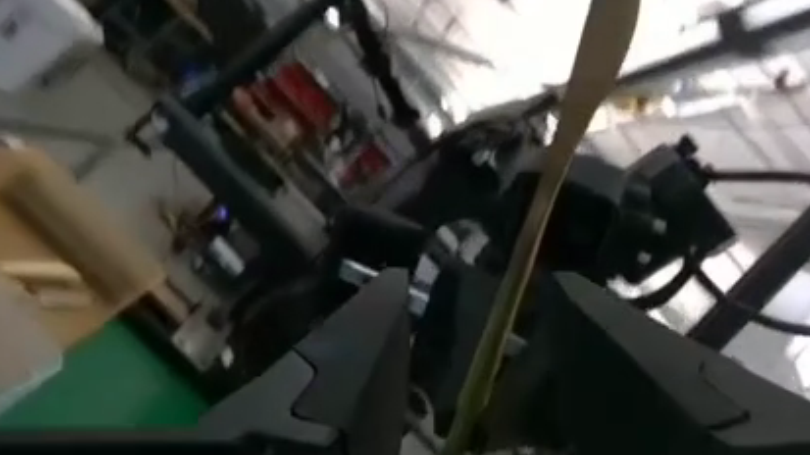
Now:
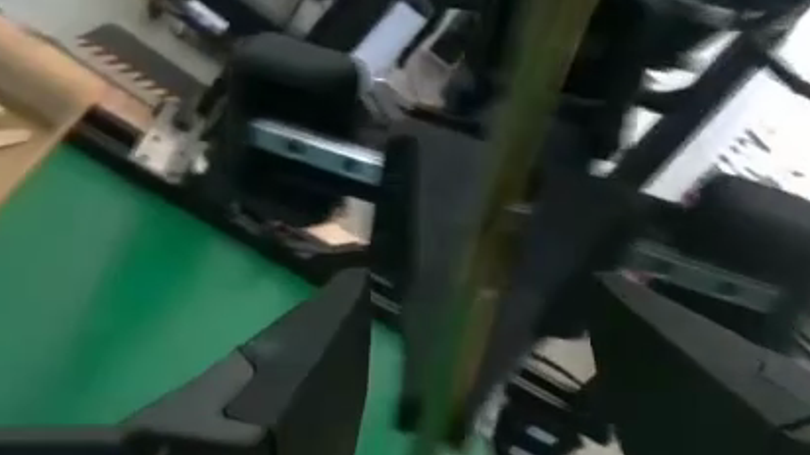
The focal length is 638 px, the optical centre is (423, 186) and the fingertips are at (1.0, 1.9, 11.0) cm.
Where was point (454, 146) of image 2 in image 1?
[486, 283]
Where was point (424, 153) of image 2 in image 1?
[464, 284]
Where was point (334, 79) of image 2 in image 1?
[411, 232]
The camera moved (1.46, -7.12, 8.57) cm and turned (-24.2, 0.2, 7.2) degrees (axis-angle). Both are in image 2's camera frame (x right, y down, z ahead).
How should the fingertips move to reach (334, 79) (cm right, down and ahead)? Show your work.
In image 1: (411, 232)
Lens distortion: small
With the camera's turn undone = (411, 232) rotated by (24.2, -0.2, -7.2) degrees = (396, -45)
Disparity in y = -45 - 79 = -124 px
Pixels from centre = -45 - 186 = -231 px
Depth = (focal length · move down - pixels from centre · move ahead) / disparity = (638 · (-7.12) - (-231) · 8.57) / (-124) = (-4542.56 - (-1979.67)) / (-124) = -2562.89 / (-124) = 20.7 cm
Right of the camera = (x - centre x) · depth / focal length = (334 - 423) · 20.7 / 638 = -2.9 cm
Down from the camera = (y - centre y) · depth / focal length = (79 - 186) · 20.7 / 638 = -3.5 cm
From the fingertips = (right, down, depth) - fingertips = (-2.9, -3.5, 20.7) - (1.0, 1.9, 11.0) = (-3.9, -5.4, 9.7) cm
Between the fingers? no
